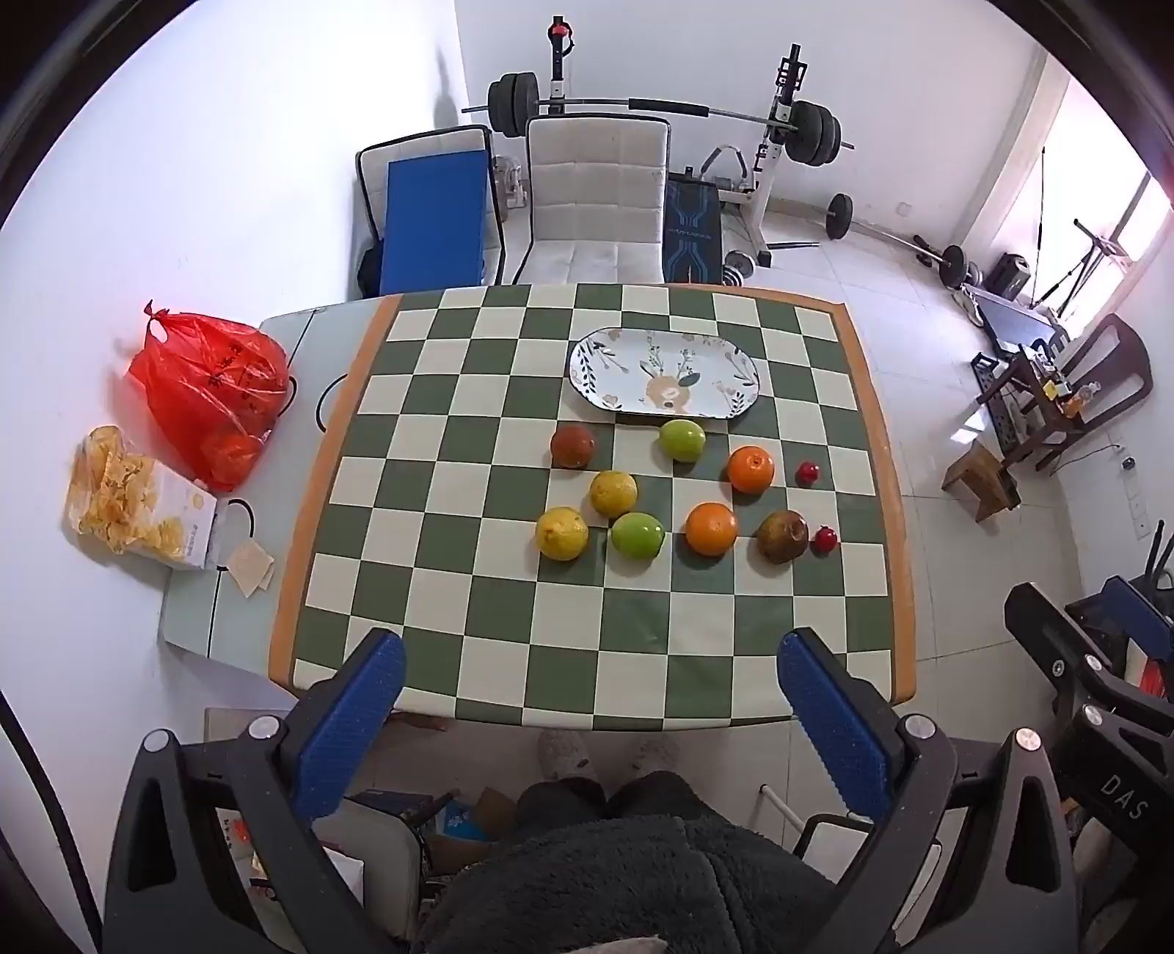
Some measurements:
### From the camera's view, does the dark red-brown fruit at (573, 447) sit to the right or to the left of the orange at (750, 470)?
Left

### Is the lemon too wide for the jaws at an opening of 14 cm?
Nope

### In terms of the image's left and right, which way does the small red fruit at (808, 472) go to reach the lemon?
Left

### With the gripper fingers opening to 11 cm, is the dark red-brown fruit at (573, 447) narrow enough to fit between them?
Yep

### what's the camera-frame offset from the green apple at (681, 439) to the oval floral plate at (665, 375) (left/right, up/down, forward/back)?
Left 0.4 cm, up 10.8 cm, forward 8.4 cm

